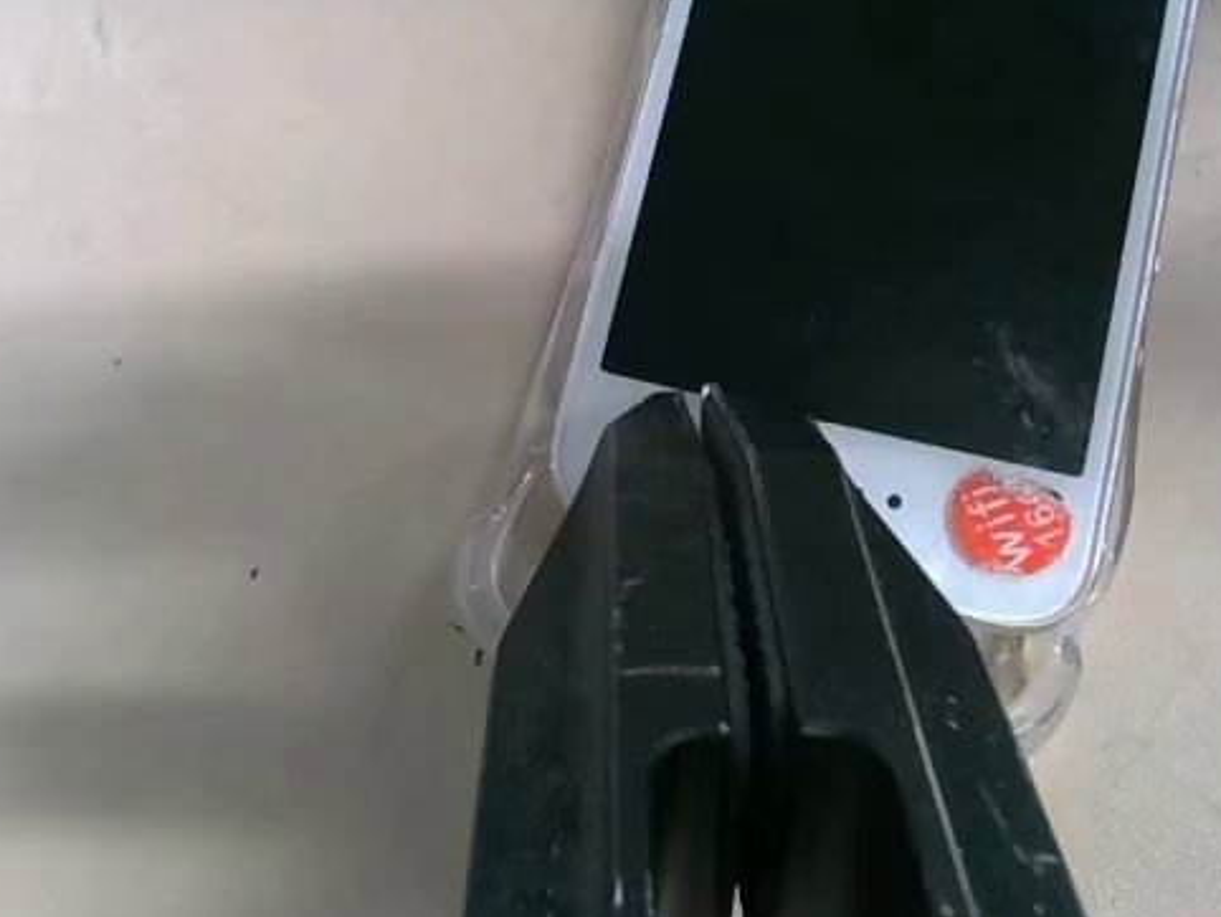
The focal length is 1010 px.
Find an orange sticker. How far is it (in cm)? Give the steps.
Pixel: (1014, 523)
Opposite edges: (948, 512), (1069, 542)
Apparent size = √((1069 - 948)² + (542 - 512)²) = 125 px
Physical size ≈ 1.1 cm
Distance = focal length × physical size / apparent size = 1010 × 1.1 / 125 = 8.9 cm
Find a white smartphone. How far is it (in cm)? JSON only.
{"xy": [913, 158], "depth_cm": 10.3}
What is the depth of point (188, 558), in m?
0.106
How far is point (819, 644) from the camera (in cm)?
6.1
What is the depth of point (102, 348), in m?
0.114
